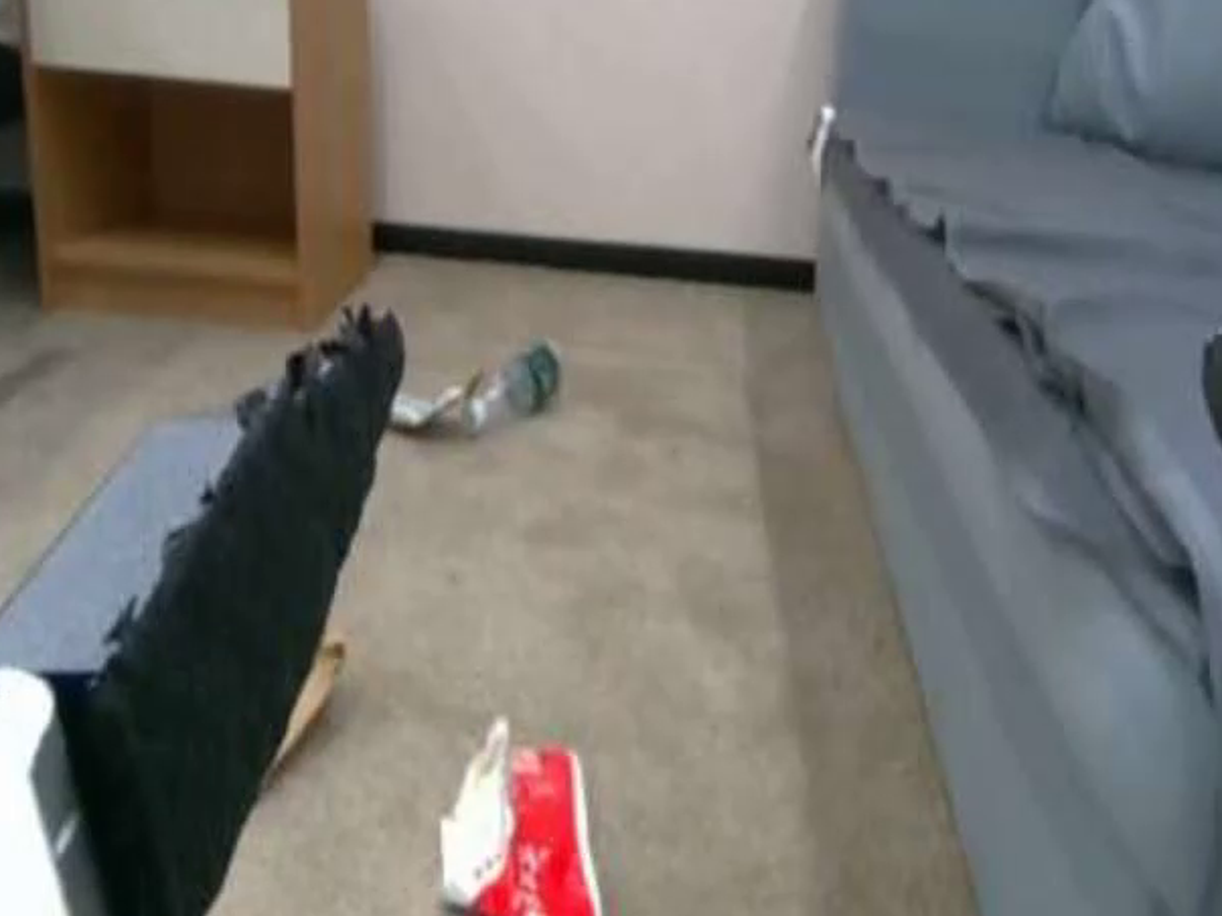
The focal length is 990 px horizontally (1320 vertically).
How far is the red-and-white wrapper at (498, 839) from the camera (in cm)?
71.2
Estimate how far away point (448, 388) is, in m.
1.383
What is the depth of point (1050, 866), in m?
0.552
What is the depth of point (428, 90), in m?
1.824
